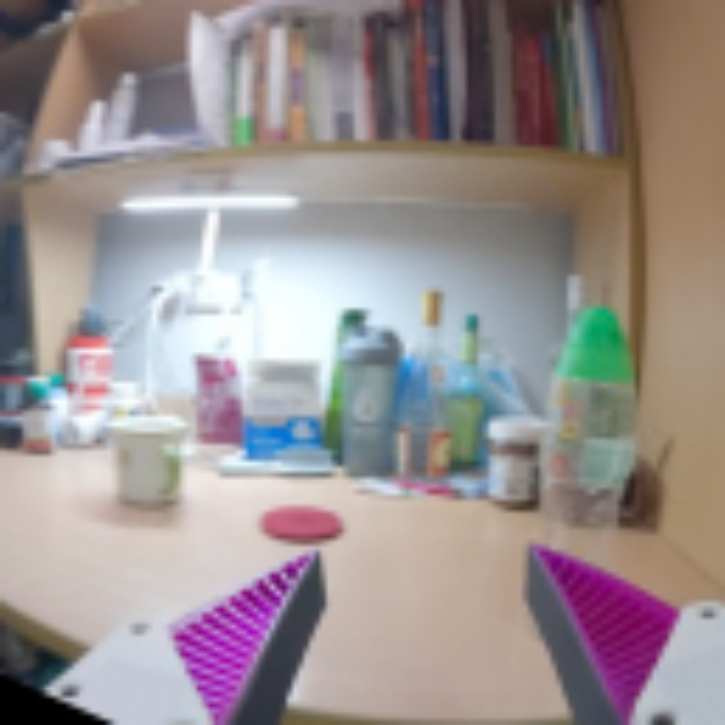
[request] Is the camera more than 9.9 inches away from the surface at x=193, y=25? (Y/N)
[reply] Y
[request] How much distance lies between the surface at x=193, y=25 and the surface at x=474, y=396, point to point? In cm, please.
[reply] About 76.1 centimeters
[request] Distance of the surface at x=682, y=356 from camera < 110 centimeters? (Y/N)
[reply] Y
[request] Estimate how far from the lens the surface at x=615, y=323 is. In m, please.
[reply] About 0.286 meters
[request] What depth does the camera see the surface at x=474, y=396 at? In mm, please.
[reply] About 722 millimeters
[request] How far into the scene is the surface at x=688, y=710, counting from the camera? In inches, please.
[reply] About 2.1 inches
